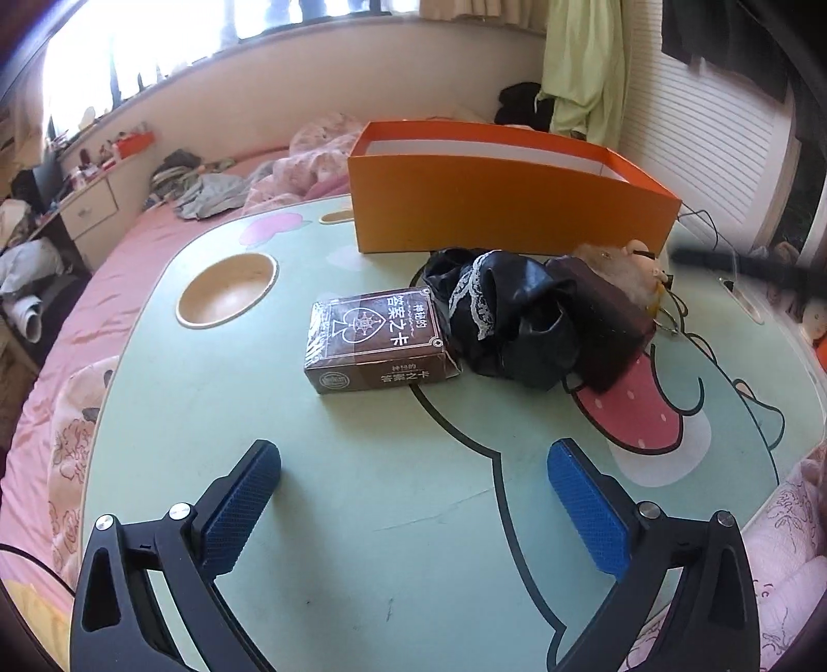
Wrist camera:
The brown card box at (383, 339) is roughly five centimetres across.
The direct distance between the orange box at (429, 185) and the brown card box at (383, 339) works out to ten centimetres.
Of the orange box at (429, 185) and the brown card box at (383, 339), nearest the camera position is the brown card box.
